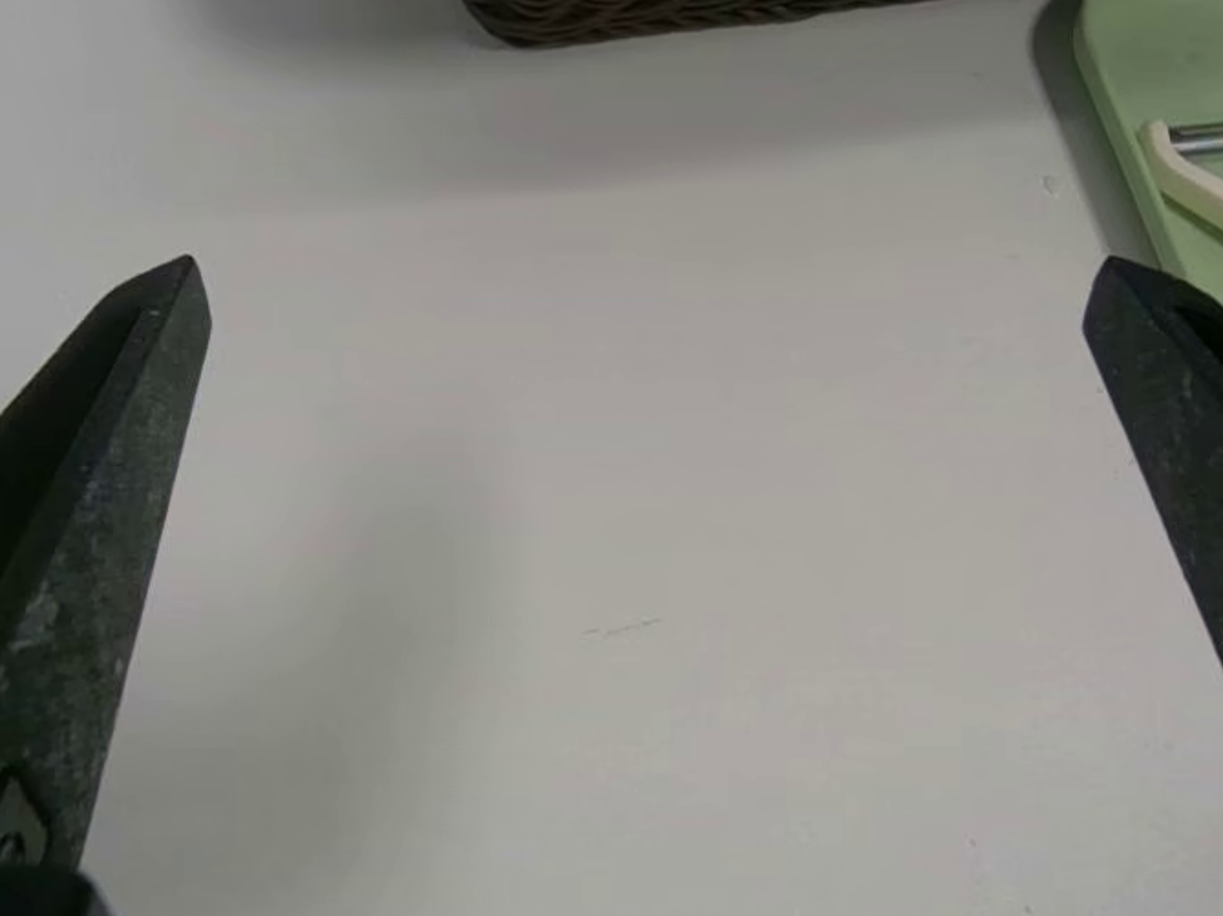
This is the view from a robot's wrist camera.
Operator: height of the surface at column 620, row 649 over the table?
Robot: 0 millimetres
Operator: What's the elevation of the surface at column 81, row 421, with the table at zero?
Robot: 180 millimetres
